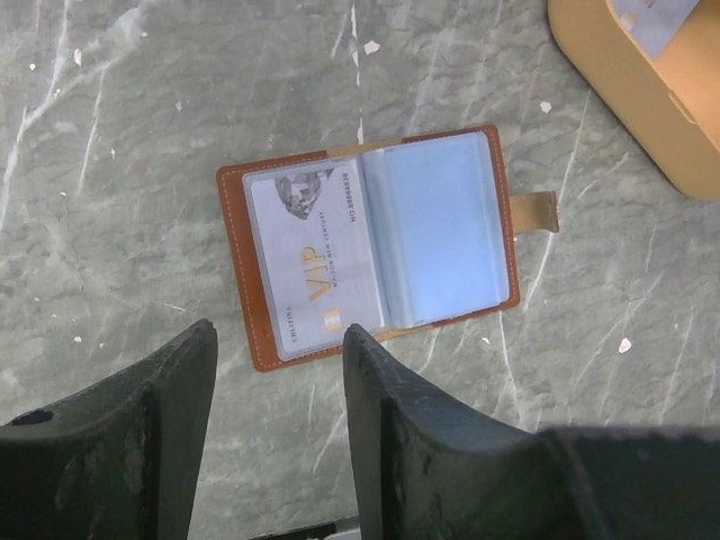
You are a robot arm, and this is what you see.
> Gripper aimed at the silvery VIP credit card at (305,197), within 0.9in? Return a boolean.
false
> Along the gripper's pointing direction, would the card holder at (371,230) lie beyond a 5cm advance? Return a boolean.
true
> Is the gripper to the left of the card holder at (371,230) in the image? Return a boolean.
true
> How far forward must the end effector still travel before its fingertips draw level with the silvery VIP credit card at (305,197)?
The silvery VIP credit card at (305,197): 10.0cm.
